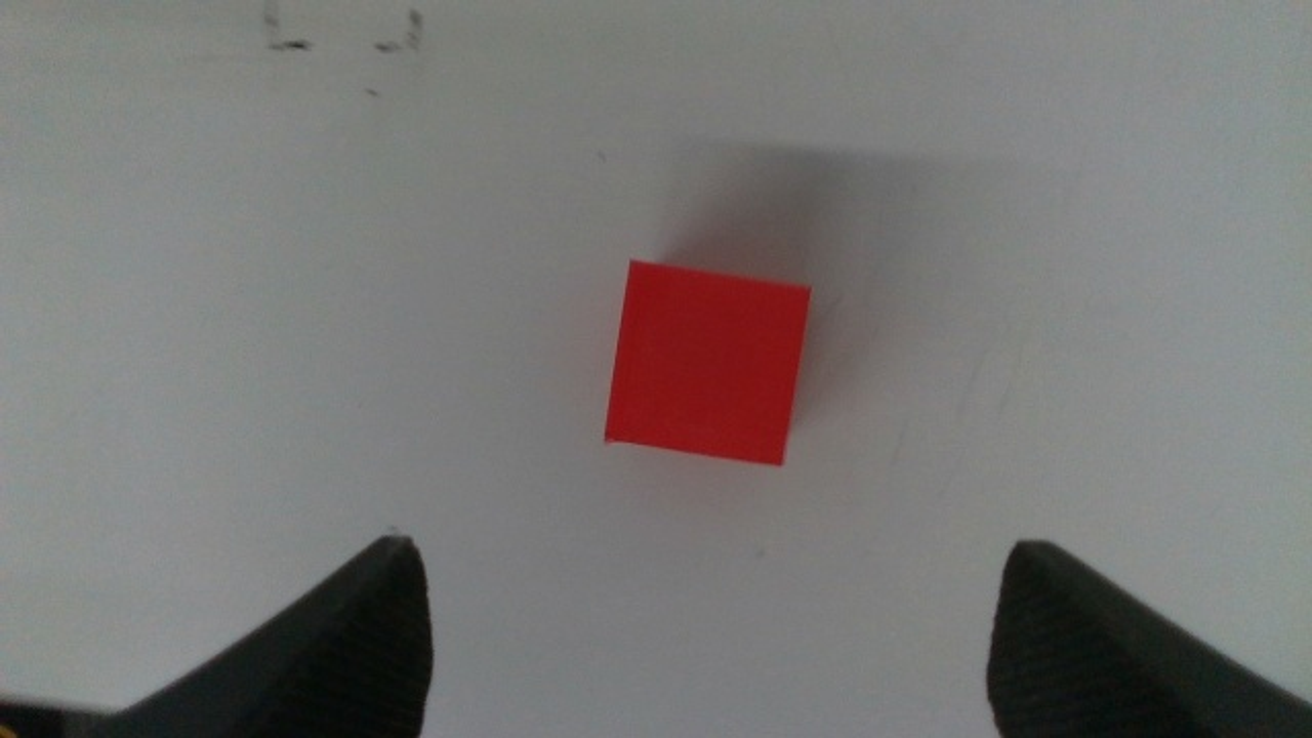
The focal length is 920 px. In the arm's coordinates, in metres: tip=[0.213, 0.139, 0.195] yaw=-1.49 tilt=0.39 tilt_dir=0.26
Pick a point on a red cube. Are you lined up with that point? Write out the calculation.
Red cube: pixel (702, 363)
Going straight down, the gripper lands at: (717, 492)
Error right in the picture ≈ -0.004 m
Error up in the picture ≈ 0.039 m
Picture right, in the arm's axes = (cos(yaw), sin(yaw)) = (cos(-1.49), sin(-1.49)) = (0.081, -0.997)
Picture up, in the arm's axes = (-sin(yaw), cos(yaw)) = (0.997, 0.081)
Move = error right × picture right + error up × picture up = -0.004 × (0.081, -0.997) + 0.039 × (0.997, 0.081) = (0.039, 0.007) m
New position = tip + move = (0.213, 0.139) + (0.039, 0.007) = (0.252, 0.146) m
Length of the move = √(0.039² + 0.007²) = 0.040 m
Lined up (within 0.02 m)? 0.040 ≥ 0.02, so no
